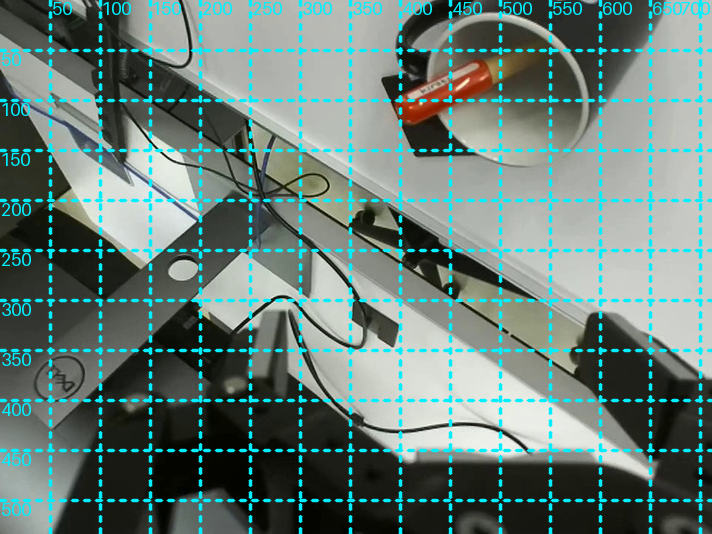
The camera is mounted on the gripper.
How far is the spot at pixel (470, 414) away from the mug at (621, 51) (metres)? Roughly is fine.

0.61

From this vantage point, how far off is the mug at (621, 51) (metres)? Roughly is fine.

0.26

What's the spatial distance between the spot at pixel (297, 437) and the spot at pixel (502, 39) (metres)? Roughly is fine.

0.24

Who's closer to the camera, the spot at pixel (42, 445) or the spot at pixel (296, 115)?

spot at pixel (296, 115)

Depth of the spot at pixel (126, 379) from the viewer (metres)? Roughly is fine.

0.69

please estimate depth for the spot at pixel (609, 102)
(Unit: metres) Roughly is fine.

0.34

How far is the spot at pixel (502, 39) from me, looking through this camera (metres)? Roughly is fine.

0.27

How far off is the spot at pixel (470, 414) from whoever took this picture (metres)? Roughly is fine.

0.78

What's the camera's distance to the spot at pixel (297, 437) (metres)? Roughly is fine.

0.09

